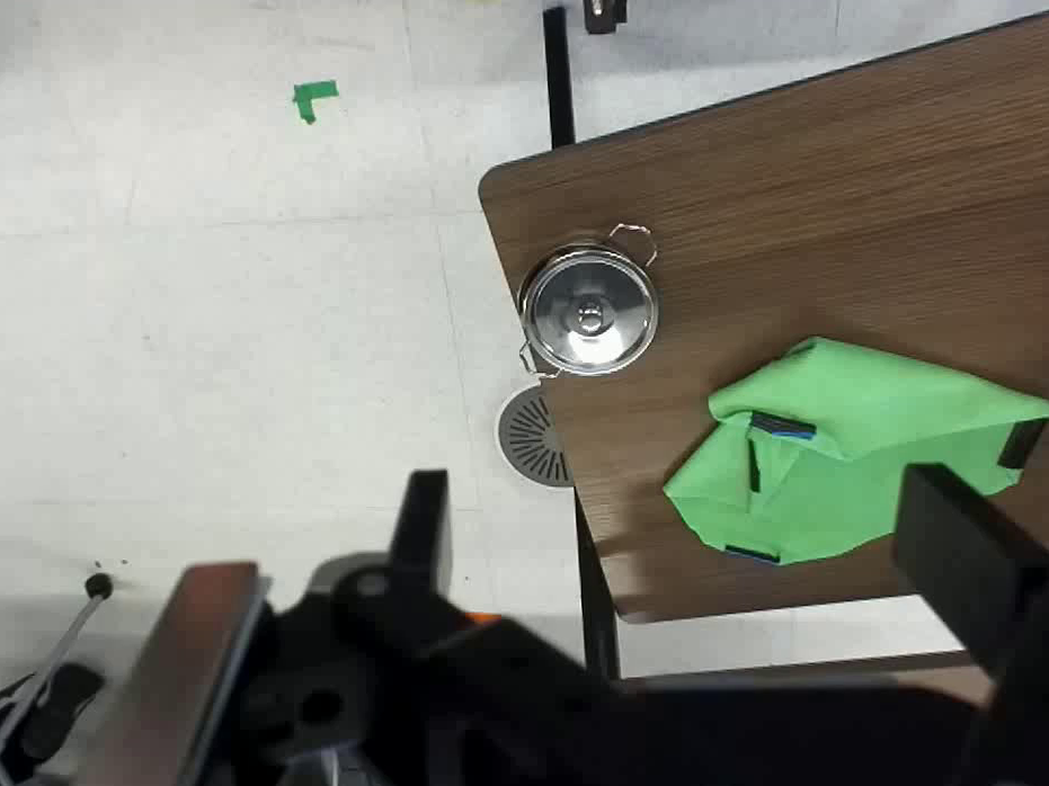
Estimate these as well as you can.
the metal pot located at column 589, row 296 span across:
10.2 cm
